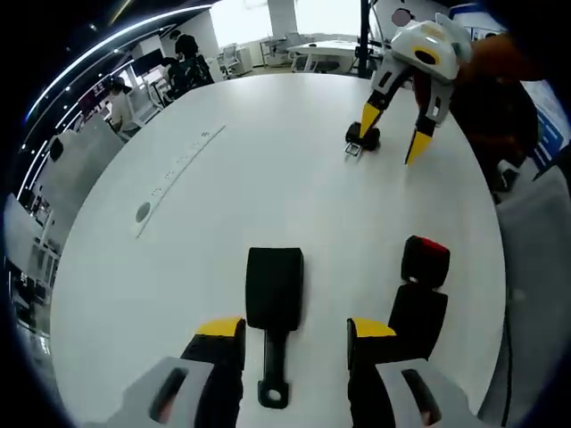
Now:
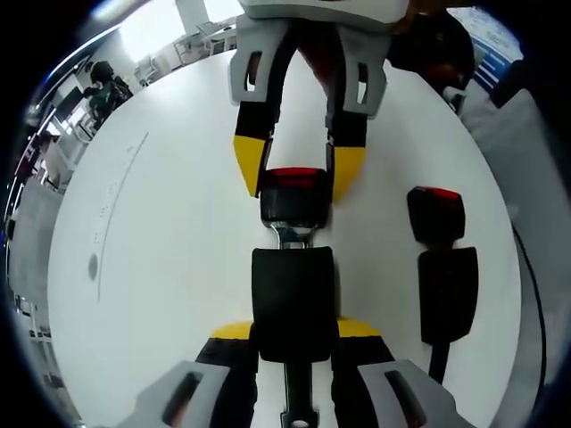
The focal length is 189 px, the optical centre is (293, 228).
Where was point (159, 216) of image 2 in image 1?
[219, 194]
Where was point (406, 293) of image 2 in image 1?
[378, 312]
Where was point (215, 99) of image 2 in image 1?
[288, 117]
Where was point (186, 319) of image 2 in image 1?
[212, 272]
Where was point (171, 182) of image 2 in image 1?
[236, 173]
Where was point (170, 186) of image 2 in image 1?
[234, 176]
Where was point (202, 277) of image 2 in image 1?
[237, 247]
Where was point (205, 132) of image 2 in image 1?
[273, 144]
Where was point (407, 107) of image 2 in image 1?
[441, 168]
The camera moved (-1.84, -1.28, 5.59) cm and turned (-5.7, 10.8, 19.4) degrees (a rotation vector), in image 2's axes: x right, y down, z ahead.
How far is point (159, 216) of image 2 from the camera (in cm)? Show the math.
In image 1: (219, 194)
Lens distortion: too large to triangulate
Depth by eye: about 17.1 cm
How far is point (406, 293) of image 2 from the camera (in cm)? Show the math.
In image 1: (378, 312)
Lens distortion: too large to triangulate
Depth by eye: about 12.6 cm
